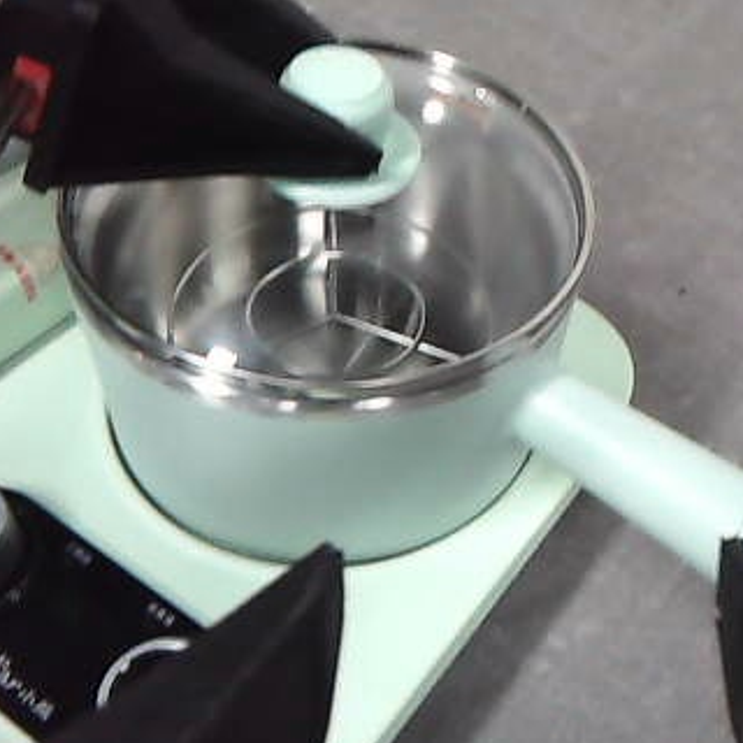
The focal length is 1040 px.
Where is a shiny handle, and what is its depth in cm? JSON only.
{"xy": [688, 498], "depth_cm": 29.2}
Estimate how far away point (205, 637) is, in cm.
9.8
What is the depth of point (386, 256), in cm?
35.5
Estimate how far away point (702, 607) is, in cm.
40.3
